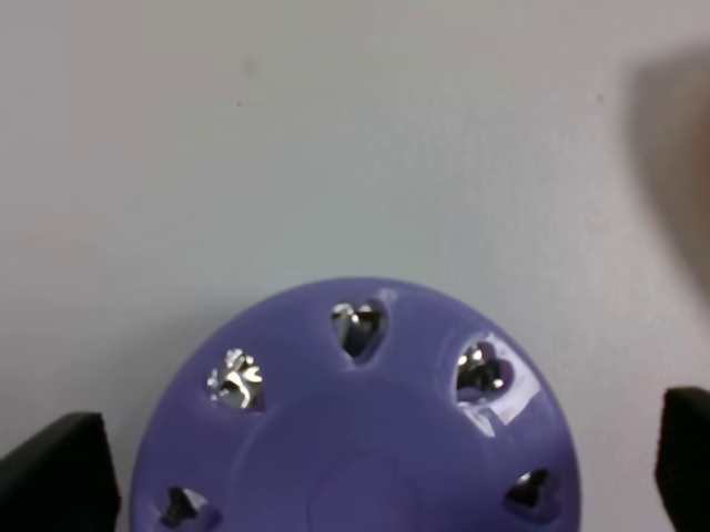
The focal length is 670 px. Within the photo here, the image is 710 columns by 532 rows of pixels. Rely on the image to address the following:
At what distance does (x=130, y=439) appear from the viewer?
149 millimetres

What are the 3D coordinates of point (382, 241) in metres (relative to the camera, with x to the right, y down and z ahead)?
(0.005, -0.007, 0.161)

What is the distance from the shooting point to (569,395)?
0.160 meters

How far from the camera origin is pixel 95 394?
149 mm

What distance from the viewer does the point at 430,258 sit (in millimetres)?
161

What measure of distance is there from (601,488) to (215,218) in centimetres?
11.0

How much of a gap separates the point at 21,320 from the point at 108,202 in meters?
0.032

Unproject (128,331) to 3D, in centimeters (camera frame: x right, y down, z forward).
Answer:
(-5.2, 1.4, 15.1)

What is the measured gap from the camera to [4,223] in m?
0.154

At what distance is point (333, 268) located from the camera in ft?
0.521

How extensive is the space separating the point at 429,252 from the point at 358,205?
2.0cm

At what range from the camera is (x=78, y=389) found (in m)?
0.148

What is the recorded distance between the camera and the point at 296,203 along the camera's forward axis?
160 millimetres

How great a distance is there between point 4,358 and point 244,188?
0.064 metres

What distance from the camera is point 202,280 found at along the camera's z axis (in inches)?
6.10

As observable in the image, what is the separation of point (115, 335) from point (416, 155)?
0.267 feet

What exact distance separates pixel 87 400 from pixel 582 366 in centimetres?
11.4

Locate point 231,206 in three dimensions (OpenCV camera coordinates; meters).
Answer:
(-0.031, -0.015, 0.159)
